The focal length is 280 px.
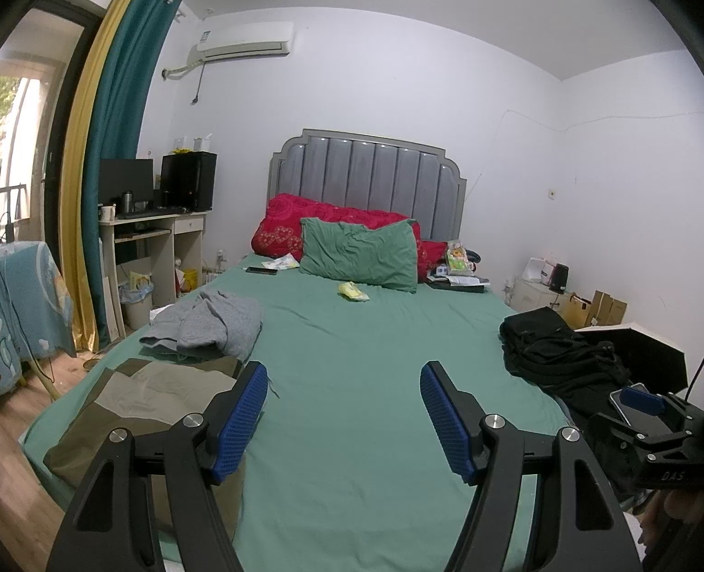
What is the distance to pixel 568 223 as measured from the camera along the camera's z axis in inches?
77.90

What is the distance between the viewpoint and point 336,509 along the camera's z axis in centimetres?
28.8

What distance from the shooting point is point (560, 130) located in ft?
5.615

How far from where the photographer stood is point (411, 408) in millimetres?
523

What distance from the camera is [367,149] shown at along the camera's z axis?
1.805 metres

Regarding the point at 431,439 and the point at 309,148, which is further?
the point at 309,148

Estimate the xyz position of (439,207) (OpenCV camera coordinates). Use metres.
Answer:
(0.637, -0.574, 1.935)

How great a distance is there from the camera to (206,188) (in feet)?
5.500

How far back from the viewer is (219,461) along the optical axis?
0.213ft

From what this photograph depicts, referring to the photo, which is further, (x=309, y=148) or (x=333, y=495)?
(x=309, y=148)

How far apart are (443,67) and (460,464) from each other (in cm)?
241.4

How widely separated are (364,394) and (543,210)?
2.310 meters

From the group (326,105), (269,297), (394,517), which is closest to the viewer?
(394,517)

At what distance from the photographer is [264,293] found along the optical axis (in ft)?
3.489

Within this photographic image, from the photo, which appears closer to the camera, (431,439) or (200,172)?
(431,439)

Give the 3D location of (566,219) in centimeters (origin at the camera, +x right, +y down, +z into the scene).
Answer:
(195.9, -62.0, 197.0)

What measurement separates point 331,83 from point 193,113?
1.100m

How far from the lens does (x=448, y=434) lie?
0.277 ft

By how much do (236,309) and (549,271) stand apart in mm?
2455

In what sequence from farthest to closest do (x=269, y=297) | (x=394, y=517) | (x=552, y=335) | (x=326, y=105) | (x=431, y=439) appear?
(x=326, y=105), (x=269, y=297), (x=552, y=335), (x=431, y=439), (x=394, y=517)

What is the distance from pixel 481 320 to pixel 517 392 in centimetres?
51.2

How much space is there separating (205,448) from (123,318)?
1.882m

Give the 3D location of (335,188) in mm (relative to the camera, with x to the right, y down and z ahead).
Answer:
(-111, -675, 1877)
